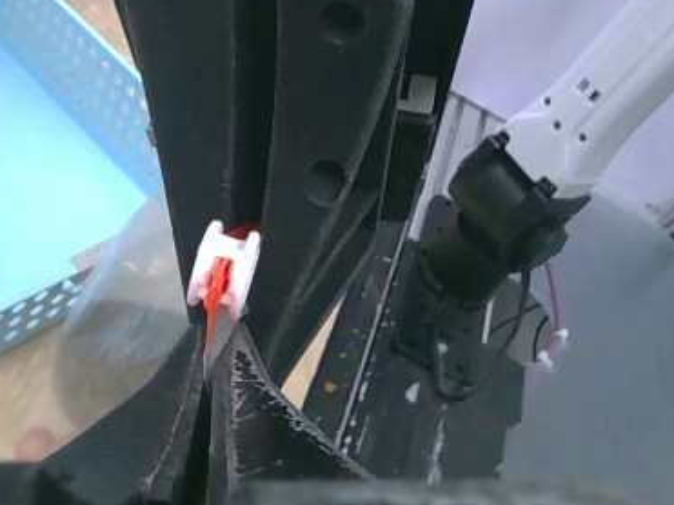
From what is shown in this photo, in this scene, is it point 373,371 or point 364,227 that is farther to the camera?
point 373,371

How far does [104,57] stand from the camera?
502mm

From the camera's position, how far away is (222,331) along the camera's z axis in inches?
5.38

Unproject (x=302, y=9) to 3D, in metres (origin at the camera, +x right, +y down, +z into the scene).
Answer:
(-0.006, -0.039, 0.112)

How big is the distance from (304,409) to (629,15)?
324 mm

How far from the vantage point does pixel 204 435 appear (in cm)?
9.1

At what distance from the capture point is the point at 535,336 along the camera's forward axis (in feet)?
2.03

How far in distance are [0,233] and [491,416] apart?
37.6 centimetres

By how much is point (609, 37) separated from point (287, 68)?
1.286ft

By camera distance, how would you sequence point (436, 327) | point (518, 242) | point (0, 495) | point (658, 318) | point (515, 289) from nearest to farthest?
point (0, 495) → point (518, 242) → point (436, 327) → point (515, 289) → point (658, 318)

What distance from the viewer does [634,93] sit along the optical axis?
0.45 meters

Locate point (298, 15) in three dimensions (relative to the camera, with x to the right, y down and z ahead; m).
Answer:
(-0.006, -0.039, 0.113)

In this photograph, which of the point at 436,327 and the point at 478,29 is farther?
the point at 478,29

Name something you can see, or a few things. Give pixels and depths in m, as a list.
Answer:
- white slider [226,269]: 0.145 m

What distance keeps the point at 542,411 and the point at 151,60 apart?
51.2cm

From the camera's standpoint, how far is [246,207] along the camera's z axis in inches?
5.77

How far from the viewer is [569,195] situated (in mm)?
503

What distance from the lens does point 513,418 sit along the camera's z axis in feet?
1.81
